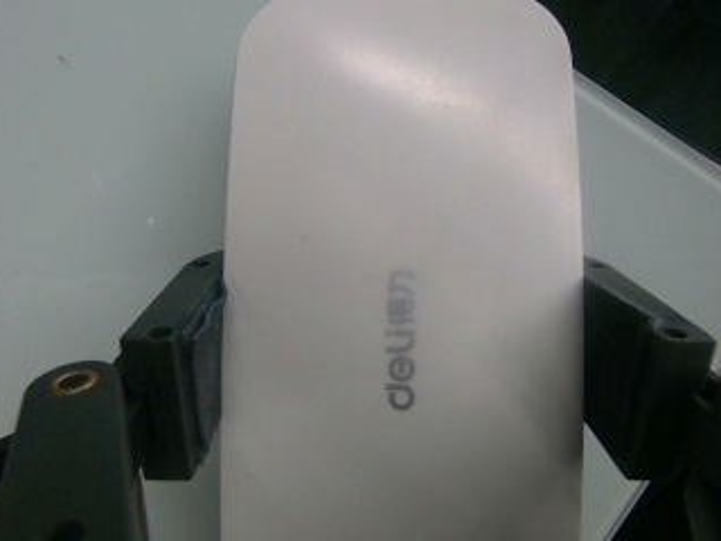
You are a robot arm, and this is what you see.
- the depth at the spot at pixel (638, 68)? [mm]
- Around 1656mm.
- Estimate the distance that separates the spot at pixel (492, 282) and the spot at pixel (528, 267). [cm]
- Around 0.7cm.
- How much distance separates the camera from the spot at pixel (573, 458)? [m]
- Around 0.086m.
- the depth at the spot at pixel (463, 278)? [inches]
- Around 3.4in.
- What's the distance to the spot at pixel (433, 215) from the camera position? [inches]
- Around 3.4in.
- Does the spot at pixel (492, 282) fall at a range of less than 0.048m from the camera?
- Nope.
